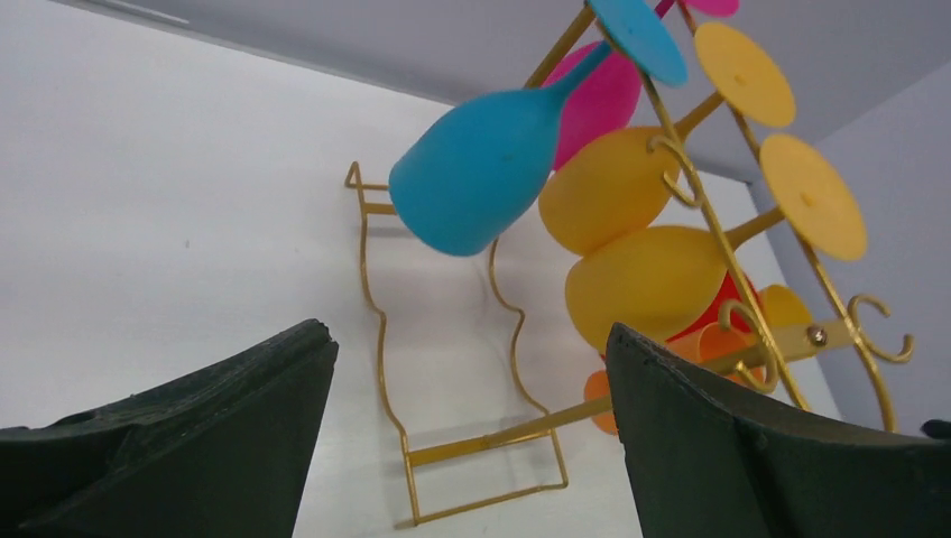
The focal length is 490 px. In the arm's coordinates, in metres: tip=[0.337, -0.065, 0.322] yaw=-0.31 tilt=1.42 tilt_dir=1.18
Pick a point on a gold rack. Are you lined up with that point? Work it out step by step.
Gold rack: at (787, 344)
Where the gripper would land, going straight down: (297, 462)
Error right in the image ≈ 0.147 m
Error up in the image ≈ 0.019 m
Image right, in the arm's axes = (cos(yaw), sin(yaw)) = (cos(-0.31), sin(-0.31)) = (0.952, -0.305)
Image up, in the arm's axes = (-sin(yaw), cos(yaw)) = (0.305, 0.952)
Move = error right × image right + error up × image up = 0.147 × (0.952, -0.305) + 0.019 × (0.305, 0.952) = (0.146, -0.027) m
Target = tip + move = (0.337, -0.065) + (0.146, -0.027) = (0.483, -0.092) m
Length of the move = √(0.146² + (-0.027)²) = 0.148 m
Lined up (within 0.02 m)? 0.148 ≥ 0.02, so no
